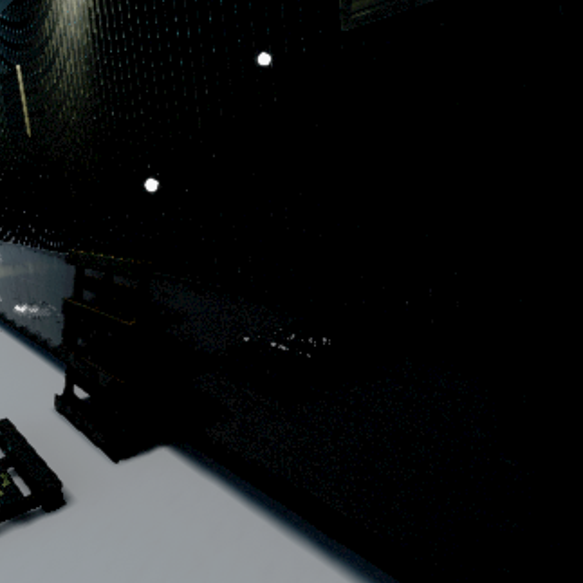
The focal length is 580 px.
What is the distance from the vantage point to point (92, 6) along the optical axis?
553cm

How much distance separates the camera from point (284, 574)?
4.01m

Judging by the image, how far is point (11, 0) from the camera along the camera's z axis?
7.42 meters

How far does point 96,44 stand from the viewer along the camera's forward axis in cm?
565

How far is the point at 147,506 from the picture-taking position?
4.94 metres

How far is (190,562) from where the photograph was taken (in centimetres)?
421

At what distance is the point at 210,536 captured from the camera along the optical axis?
4458 mm

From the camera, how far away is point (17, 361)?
359 inches

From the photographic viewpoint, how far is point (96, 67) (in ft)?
18.9
